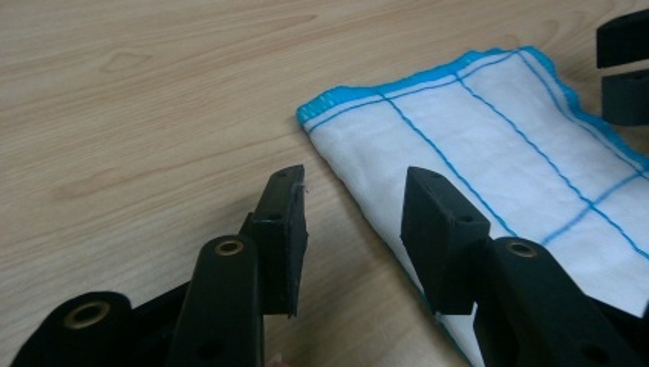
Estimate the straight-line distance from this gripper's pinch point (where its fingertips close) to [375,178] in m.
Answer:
0.019

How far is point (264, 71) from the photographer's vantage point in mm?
157

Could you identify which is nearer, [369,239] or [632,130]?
[369,239]

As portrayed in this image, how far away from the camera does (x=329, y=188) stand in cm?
12.9

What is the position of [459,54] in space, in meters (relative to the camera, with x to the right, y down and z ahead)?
(0.079, -0.075, 0.190)

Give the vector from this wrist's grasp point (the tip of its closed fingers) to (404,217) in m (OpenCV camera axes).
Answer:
(0.013, 0.003, -0.018)

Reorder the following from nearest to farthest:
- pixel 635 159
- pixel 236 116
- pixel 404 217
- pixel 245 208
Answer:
pixel 404 217 < pixel 245 208 < pixel 236 116 < pixel 635 159

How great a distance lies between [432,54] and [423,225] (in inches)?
5.40

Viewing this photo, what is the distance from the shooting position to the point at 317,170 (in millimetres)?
132

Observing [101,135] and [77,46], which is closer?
[101,135]

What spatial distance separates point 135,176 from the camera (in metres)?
0.118

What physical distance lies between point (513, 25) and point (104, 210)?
254mm

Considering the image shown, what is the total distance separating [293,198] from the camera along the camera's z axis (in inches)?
3.18

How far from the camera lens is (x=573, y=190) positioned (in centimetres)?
14.7

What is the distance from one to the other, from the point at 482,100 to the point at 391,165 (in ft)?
0.240

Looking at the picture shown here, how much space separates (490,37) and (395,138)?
0.124 m

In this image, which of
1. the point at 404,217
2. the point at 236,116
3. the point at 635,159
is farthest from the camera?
the point at 635,159

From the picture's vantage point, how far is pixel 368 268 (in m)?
0.114

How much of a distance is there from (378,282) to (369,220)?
22mm

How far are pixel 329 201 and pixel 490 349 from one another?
72mm

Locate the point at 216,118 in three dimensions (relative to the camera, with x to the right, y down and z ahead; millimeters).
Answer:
(-44, -27, 138)

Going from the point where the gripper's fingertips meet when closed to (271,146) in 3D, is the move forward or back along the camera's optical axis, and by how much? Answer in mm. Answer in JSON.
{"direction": "forward", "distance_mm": 22}

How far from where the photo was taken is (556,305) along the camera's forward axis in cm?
5.4

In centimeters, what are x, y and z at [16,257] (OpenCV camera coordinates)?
(-9.2, 2.2, 9.8)

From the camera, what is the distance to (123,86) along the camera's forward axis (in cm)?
13.8

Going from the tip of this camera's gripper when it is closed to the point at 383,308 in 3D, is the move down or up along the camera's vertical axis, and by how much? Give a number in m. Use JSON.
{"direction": "down", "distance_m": 0.034}
